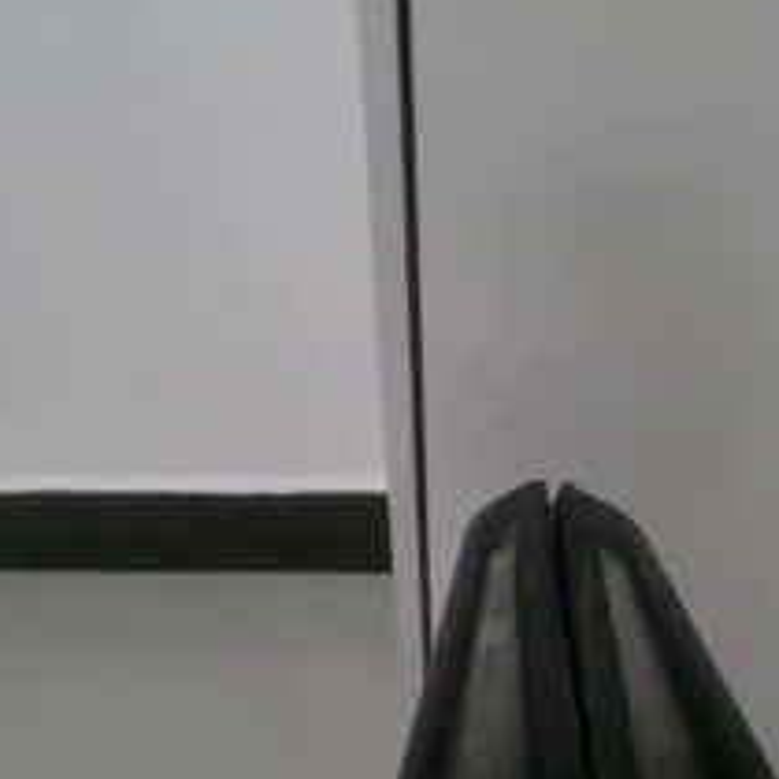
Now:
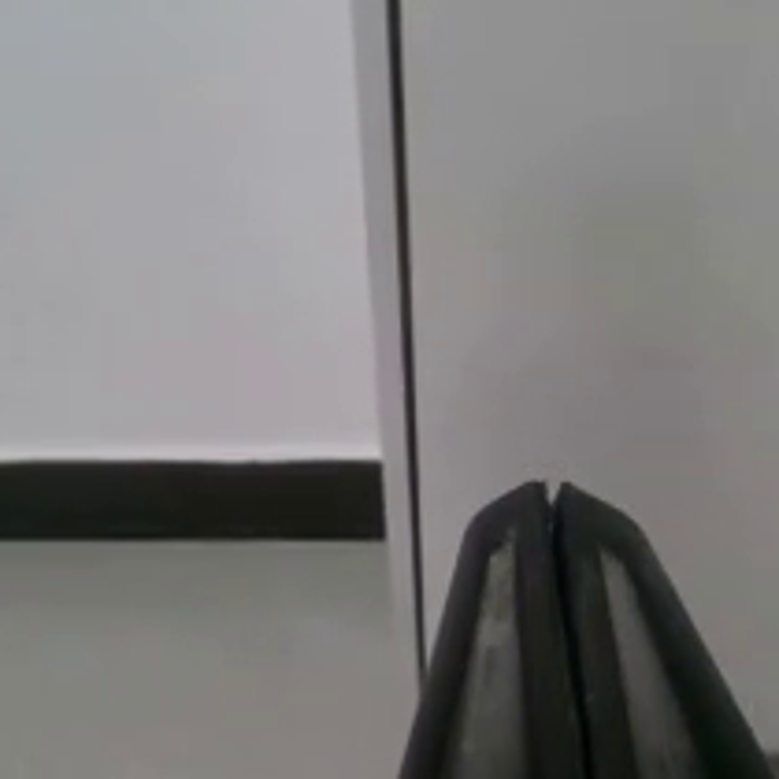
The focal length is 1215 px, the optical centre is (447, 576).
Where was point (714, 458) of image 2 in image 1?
[738, 525]
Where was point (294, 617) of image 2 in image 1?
[299, 655]
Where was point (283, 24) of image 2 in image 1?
[290, 53]
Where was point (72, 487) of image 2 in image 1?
[72, 520]
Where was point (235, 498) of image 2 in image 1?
[239, 532]
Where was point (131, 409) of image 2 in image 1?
[133, 442]
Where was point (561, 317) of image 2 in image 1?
[580, 383]
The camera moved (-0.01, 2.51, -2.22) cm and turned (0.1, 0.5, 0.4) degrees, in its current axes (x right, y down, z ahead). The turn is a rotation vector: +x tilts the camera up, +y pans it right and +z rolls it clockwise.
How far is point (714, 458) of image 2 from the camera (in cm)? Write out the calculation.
Same point in image 1: (738, 525)
Lens distortion: small
Corrected for the turn = (738, 525) rotated by (-0.1, -0.5, -0.4) degrees = (726, 525)
Parallax in y = 525 - 458 = 67 px
Pixels from centre = 525 - 576 = -51 px
Depth = (focal length * move down - pixels from centre * move ahead) / parallax = (1215 * 2.51 - (-51) * (-2.22)) / 67 = (3049.65 - 113.22) / 67 = 2936.43 / 67 = 43.8 cm
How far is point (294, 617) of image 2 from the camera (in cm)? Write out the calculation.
Same point in image 1: (299, 655)
Lens distortion: small
Corrected for the turn = (299, 655) rotated by (-0.1, -0.5, -0.4) degrees = (289, 658)
Parallax in y = 658 - 617 = 41 px
Pixels from centre = 658 - 576 = 82 px
Depth = (focal length * move down - pixels from centre * move ahead) / parallax = (1215 * 2.51 - 82 * (-2.22)) / 41 = (3049.65 - (-182.04)) / 41 = 3231.69 / 41 = 78.8 cm
